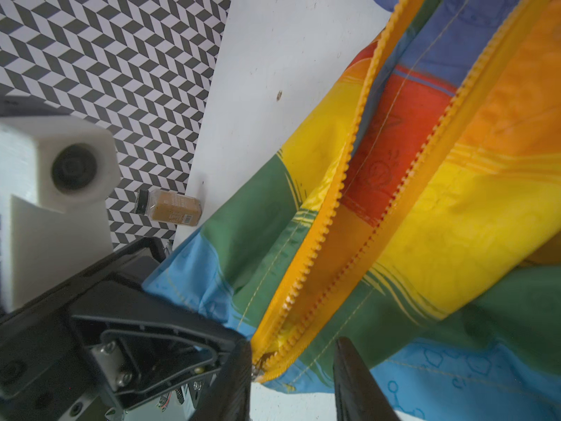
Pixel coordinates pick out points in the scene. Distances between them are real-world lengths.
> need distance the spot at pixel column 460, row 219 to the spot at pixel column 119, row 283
Around 15.8 cm.
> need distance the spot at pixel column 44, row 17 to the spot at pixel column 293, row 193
Around 63.1 cm.
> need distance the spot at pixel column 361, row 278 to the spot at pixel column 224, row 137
Around 44.2 cm.
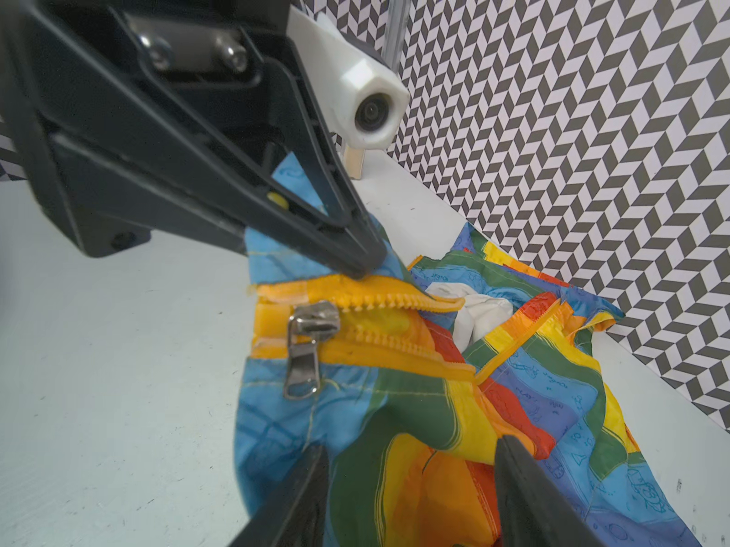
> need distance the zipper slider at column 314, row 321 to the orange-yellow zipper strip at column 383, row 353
Around 2.7 cm.
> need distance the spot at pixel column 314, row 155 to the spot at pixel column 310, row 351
Around 6.3 cm.
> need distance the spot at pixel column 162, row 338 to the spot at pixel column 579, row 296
Around 59.7 cm.
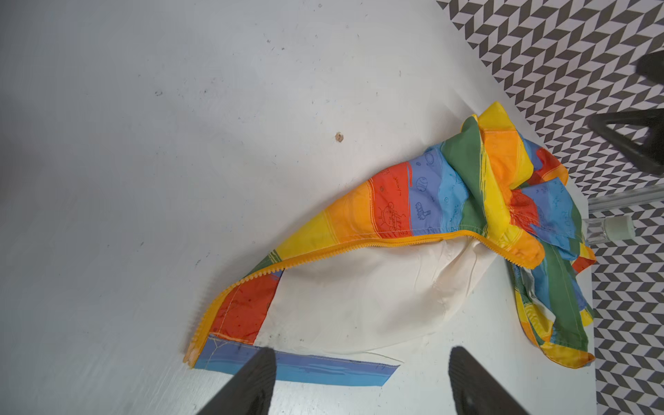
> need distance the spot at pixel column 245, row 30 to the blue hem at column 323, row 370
Around 31.3 cm.
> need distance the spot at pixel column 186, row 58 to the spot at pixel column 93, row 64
Around 5.8 cm.
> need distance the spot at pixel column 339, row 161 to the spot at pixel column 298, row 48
Around 12.5 cm.
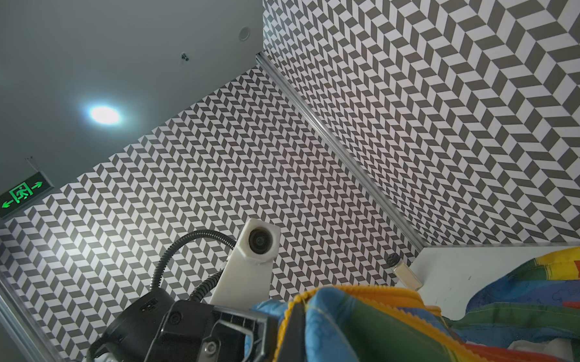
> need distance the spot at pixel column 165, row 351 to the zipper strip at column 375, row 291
Around 14.2 cm.
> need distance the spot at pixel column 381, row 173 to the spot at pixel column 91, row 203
Around 92.1 cm.
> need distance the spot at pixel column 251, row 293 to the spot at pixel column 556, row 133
Around 52.8 cm.
